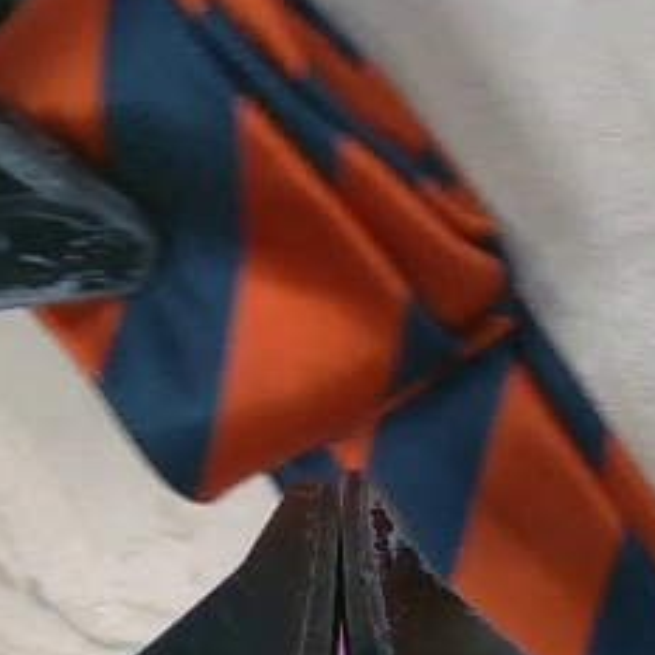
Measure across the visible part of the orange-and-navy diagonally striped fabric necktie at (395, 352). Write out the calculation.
Real span ≈ 5.8 cm
Edges: (200, 499), (508, 268)
Span in the image = √((508 − 200)² + (499 − 268)²) = 385 px
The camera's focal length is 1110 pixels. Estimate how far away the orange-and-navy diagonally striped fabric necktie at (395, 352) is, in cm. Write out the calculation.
Depth = focal length × real span / span in the image = 1110 × 5.8 / 385 = 16.7 cm
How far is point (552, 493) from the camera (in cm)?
17.4
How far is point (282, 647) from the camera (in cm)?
8.9
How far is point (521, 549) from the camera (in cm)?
17.6
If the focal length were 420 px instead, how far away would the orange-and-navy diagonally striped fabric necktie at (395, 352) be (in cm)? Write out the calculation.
Depth = focal length × real span / span in the image = 420 × 5.8 / 385 = 6.3 cm
